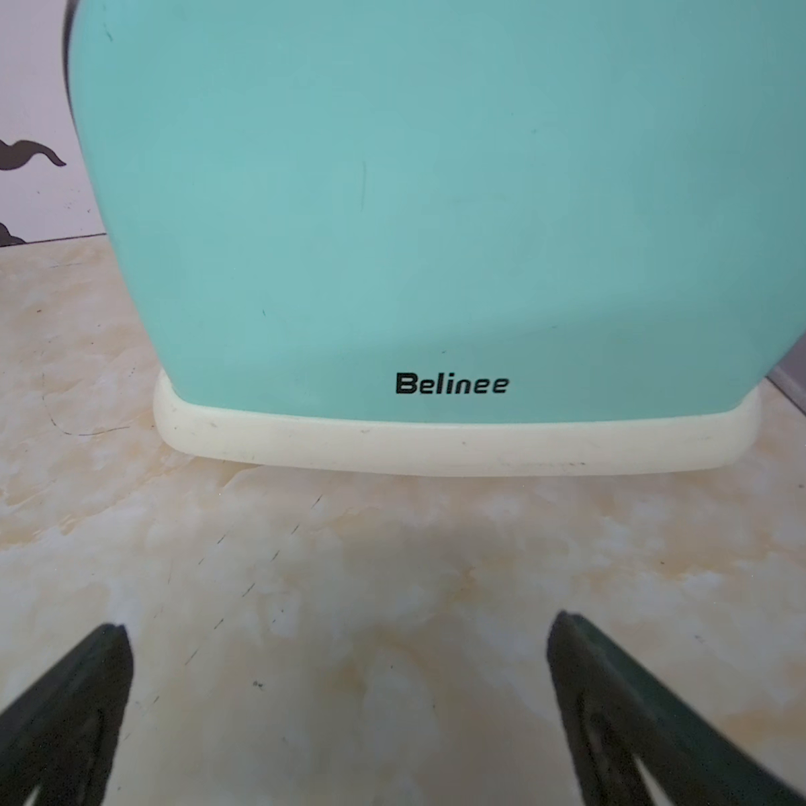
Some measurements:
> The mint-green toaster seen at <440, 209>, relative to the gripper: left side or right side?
Right, as far as I can tell.
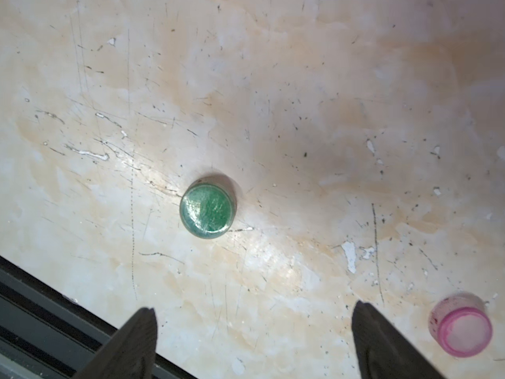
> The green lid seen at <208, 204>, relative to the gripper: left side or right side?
Left, as far as I can tell.
